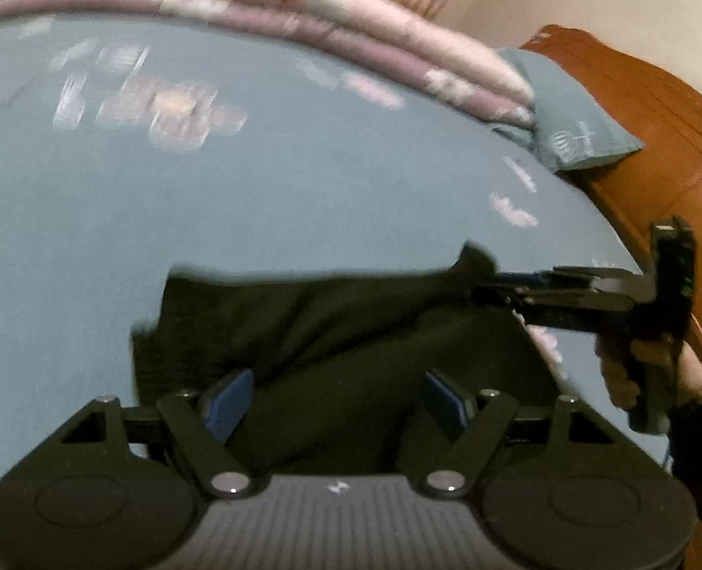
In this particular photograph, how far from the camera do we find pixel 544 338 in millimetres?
375

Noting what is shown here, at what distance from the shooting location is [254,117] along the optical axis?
0.412 m

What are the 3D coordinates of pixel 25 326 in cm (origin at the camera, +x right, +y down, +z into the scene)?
(-19.3, 2.4, 15.2)

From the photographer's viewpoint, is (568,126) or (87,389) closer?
(87,389)

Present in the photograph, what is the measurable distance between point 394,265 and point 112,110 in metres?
0.352

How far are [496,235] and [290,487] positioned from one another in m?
0.487

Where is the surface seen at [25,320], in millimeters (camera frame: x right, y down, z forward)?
(-195, 21, 154)

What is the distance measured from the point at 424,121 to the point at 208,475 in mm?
761

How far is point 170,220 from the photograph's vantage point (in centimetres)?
25.4

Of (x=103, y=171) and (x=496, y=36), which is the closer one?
(x=103, y=171)

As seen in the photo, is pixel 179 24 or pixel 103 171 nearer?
pixel 103 171

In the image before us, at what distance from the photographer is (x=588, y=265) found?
611 millimetres

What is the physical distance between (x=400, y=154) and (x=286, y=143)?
19.0 cm

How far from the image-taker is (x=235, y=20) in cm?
64.3

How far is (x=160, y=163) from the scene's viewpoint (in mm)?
290

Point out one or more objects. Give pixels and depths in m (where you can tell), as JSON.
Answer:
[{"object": "blue pillow", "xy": [583, 124], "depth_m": 0.919}, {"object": "brown wooden headboard", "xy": [647, 119]}, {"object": "blue bedsheet", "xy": [244, 212], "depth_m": 0.294}, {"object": "black garment", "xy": [352, 330]}]

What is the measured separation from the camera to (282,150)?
1.257 feet

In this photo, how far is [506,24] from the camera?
63.86 inches
